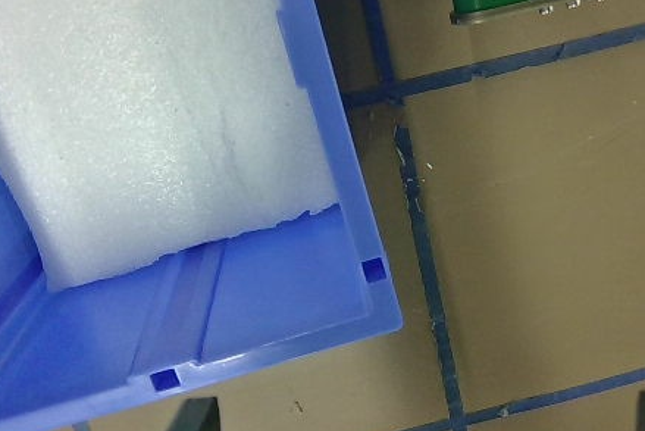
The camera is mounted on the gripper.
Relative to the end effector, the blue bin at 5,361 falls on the left.
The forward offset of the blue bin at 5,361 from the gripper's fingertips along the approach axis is 6.0 in.
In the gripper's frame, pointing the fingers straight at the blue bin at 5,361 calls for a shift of 7.2 in to the left and 2.0 in down.
